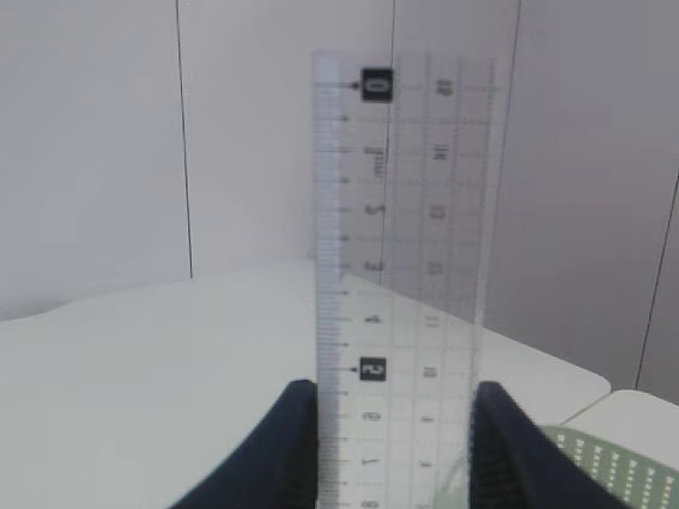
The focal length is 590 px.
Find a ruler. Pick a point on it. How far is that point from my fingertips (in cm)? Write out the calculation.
Where the fingertips would meet: pixel (396, 421), depth ≈ 12.0 cm
Ruler: pixel (411, 125), depth ≈ 10.1 cm
Ahead = object depth − fingertip depth = 10.1 − 12.0 = -1.9 cm
Right of the fingertips ≈ 0.2 cm
Down from the fingertips ≈ -5.6 cm
Straight-line distance = √(ahead² + right² + down²) = √((-1.9)² + 0.2² + (-5.6)²) = 5.9 cm
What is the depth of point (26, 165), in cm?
75.5
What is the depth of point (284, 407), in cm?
10.4
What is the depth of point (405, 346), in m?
0.114
